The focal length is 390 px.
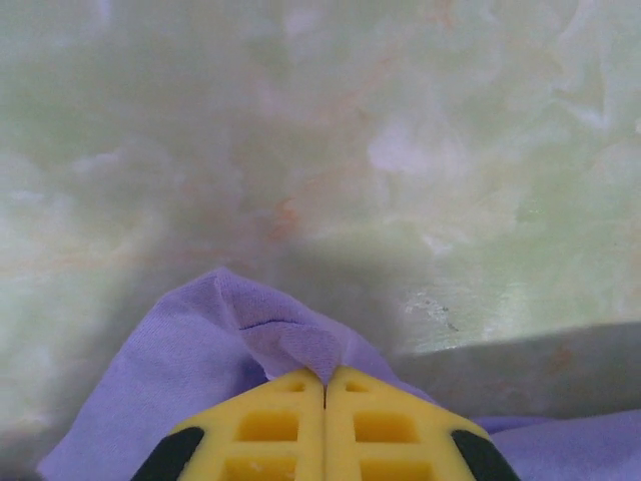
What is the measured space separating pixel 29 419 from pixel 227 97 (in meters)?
0.130

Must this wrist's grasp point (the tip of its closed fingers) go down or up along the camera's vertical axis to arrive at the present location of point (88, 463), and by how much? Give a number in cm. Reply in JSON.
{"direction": "down", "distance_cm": 4.7}

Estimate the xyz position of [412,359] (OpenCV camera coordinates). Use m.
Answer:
(0.034, 0.044, 0.147)

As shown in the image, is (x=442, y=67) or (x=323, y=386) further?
(x=442, y=67)

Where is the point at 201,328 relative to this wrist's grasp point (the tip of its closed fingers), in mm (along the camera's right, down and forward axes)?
(-38, -3, 26)

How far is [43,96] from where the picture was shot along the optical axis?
111mm

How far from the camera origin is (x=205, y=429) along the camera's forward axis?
6.4 cm

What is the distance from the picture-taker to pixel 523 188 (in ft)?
0.439

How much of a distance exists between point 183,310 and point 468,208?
9.8 cm

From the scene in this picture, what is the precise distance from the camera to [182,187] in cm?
12.2

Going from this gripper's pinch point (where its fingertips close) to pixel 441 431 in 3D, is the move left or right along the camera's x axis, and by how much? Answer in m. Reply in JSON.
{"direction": "right", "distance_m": 0.018}

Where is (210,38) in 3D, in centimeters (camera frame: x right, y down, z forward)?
(-3.1, -5.8, 11.2)

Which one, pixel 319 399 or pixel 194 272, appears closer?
pixel 319 399

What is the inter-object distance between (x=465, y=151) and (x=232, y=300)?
0.087 metres

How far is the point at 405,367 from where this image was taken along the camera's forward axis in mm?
147

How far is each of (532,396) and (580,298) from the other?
4.4 cm

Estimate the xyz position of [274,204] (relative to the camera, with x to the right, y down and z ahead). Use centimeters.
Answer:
(-1.5, -1.1, 12.6)

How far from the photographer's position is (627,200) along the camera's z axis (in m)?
0.139

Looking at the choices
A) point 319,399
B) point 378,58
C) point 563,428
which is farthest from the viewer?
point 563,428

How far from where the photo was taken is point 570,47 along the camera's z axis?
0.123m

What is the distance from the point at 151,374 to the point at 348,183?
8.8 cm

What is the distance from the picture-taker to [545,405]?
0.159 m

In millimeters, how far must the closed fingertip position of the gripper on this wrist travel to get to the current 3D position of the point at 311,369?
9

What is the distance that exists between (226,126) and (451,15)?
75mm

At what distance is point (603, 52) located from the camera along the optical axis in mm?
125

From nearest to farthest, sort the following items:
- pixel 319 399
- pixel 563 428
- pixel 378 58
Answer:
pixel 319 399
pixel 378 58
pixel 563 428

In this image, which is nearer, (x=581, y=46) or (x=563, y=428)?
(x=581, y=46)
